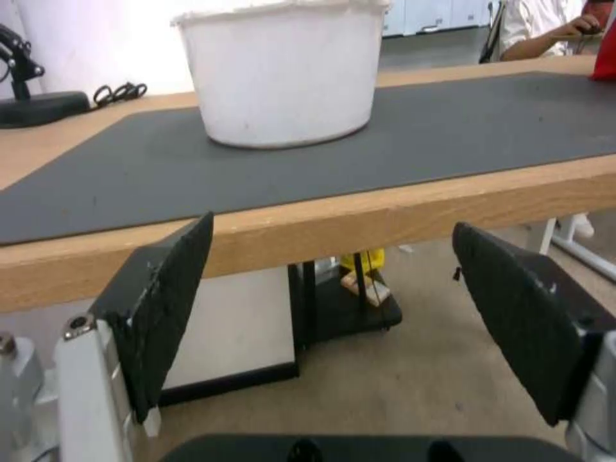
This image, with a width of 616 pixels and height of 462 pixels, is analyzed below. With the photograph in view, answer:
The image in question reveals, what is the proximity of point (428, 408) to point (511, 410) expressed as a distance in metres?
0.27

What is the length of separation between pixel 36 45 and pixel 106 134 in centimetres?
47.0

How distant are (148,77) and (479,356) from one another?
126.9 cm

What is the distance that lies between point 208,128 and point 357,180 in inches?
7.31

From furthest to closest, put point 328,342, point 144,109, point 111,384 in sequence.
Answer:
point 328,342
point 144,109
point 111,384

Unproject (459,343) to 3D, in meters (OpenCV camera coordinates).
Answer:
(0.593, 0.315, 1.197)

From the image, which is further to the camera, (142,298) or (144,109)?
(144,109)

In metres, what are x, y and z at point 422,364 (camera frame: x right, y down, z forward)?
(0.424, 0.354, 1.134)

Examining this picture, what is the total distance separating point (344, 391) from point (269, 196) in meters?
0.95

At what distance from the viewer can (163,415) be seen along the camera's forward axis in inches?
40.87

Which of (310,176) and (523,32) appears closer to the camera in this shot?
(310,176)

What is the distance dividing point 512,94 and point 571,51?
1.59 meters

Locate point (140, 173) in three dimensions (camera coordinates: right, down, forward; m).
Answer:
(-0.154, -0.043, 0.286)

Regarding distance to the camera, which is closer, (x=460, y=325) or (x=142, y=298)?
(x=142, y=298)

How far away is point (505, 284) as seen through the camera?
9.8 cm

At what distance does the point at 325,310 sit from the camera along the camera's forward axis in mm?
1263

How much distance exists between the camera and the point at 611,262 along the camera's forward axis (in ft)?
5.00

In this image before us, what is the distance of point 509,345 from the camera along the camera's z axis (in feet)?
0.32

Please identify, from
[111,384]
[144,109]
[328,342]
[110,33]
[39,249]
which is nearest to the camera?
[111,384]

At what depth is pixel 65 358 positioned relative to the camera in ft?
0.23

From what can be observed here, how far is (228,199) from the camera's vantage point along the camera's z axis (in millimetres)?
232

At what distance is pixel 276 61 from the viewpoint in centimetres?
26.8

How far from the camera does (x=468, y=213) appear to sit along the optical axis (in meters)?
0.23
